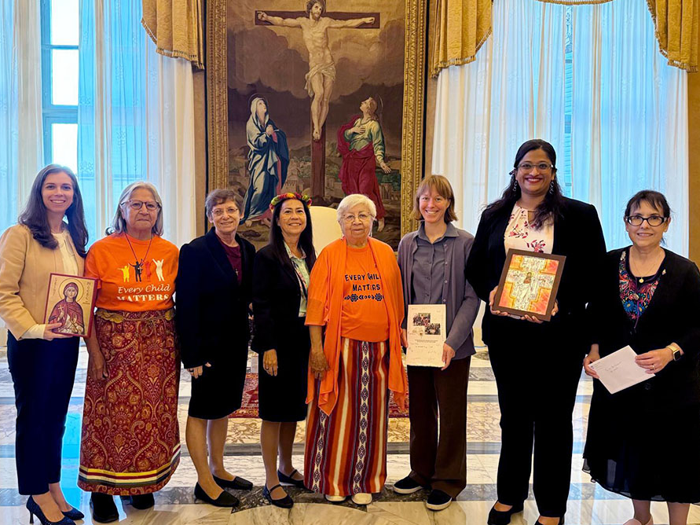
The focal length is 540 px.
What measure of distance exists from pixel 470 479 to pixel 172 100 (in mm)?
5703

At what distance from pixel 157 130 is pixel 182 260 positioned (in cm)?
466

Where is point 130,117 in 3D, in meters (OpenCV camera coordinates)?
(-2.77, -1.83, 6.88)

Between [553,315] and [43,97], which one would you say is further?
[43,97]

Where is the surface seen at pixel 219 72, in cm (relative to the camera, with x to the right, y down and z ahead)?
(-166, -242, 693)

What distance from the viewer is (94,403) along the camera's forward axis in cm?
269

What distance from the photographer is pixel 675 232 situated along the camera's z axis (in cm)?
735

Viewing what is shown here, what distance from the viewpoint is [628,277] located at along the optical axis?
95.0 inches

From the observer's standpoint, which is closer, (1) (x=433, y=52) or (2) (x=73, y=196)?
(2) (x=73, y=196)

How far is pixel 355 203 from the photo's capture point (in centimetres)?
282

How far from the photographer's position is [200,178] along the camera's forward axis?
712cm

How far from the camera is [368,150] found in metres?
7.13

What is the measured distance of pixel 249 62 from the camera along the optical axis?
22.9ft

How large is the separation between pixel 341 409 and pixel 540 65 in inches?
235

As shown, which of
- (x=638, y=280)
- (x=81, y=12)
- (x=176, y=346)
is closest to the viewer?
(x=638, y=280)

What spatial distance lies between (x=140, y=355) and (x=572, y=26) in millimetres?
6917

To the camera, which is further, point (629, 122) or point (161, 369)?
point (629, 122)

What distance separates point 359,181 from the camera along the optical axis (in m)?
7.16

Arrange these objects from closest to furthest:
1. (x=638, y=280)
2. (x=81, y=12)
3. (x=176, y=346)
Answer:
(x=638, y=280), (x=176, y=346), (x=81, y=12)

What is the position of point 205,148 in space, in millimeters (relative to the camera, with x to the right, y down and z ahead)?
(-1881, -1489, 7091)

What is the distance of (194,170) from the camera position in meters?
6.96

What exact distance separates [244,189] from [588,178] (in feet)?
15.0

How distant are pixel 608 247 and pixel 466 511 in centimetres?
566
